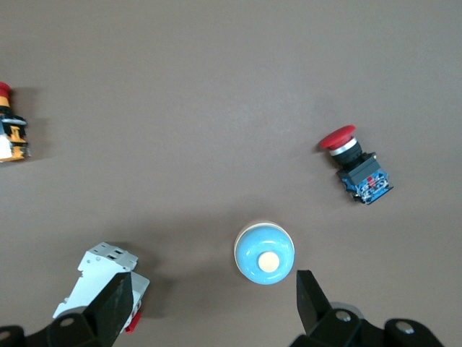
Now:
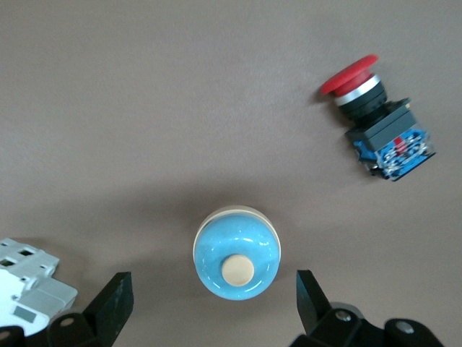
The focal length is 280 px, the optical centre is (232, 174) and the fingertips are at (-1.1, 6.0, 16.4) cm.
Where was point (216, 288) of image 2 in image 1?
[253, 275]
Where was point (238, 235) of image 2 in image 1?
[267, 239]
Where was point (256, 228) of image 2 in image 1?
[278, 235]
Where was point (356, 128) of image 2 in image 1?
[343, 169]
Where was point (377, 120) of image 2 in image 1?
[356, 165]
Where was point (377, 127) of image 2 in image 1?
[356, 170]
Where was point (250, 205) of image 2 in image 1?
[272, 220]
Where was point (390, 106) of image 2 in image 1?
[365, 156]
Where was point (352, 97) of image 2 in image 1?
[340, 151]
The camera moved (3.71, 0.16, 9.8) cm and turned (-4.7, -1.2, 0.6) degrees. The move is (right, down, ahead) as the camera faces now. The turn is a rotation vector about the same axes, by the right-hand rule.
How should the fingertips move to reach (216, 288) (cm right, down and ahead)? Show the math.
Same point in image 1: (253, 275)
Lens distortion: small
Corrected for the turn = (253, 275) rotated by (4.7, 1.2, -0.6) degrees = (259, 250)
Parallax in x = 259 − 216 = 43 px
Pixels from centre = 259 − 232 = 27 px
Depth = (focal length × move right − pixels from centre × move ahead) / parallax = (280 × 3.71 − 27 × 9.8) / 43 = (1038.8 − 264.6) / 43 = 774.2 / 43 = 18.0 cm
Right of the camera = (x − centre x) × depth / focal length = (216 − 232) × 18.0 / 280 = -1.0 cm
Down from the camera = (y − centre y) × depth / focal length = (288 − 174) × 18.0 / 280 = 7.3 cm
Offset = (right, down, depth) − fingertips = (-1.0, 7.3, 18.0) − (-1.1, 6.0, 16.4) = (0.1, 1.3, 1.6) cm
Between the fingers? maybe
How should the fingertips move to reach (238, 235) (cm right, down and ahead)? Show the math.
Same point in image 1: (267, 239)
Lens distortion: small
Corrected for the turn = (267, 239) rotated by (4.7, 1.2, -0.6) degrees = (273, 215)
Parallax in x = 273 − 238 = 35 px
Pixels from centre = 273 − 232 = 41 px
Depth = (focal length × move right − pixels from centre × move ahead) / parallax = (280 × 3.71 − 41 × 9.8) / 35 = (1038.8 − 401.8) / 35 = 637 / 35 = 18.2 cm
Right of the camera = (x − centre x) × depth / focal length = (238 − 232) × 18.2 / 280 = 0.4 cm
Down from the camera = (y − centre y) × depth / focal length = (235 − 174) × 18.2 / 280 = 4.0 cm
Offset = (right, down, depth) − fingertips = (0.4, 4.0, 18.2) − (-1.1, 6.0, 16.4) = (1.5, -2.0, 1.8) cm
Between the fingers? no
